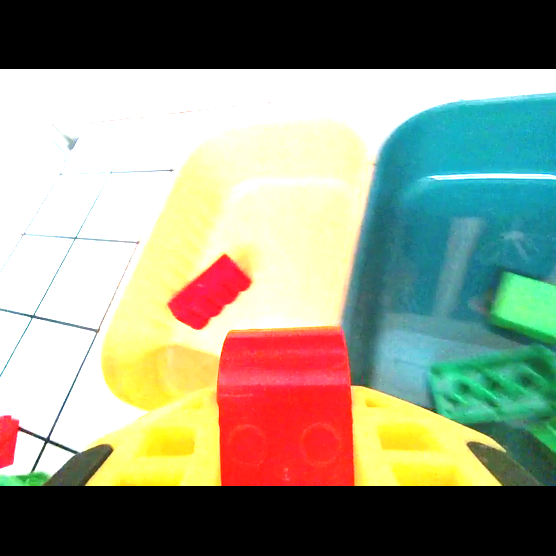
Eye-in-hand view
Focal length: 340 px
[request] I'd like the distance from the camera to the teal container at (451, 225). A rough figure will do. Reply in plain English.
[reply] About 26 cm.
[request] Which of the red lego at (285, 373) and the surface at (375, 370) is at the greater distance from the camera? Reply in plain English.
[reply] The surface at (375, 370) is further.
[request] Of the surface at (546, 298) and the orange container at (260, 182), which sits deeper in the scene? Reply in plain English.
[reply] The orange container at (260, 182) is more distant.
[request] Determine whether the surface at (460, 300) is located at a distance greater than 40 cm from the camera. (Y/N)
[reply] N
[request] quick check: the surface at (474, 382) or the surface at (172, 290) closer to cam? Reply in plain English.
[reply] It's the surface at (474, 382).
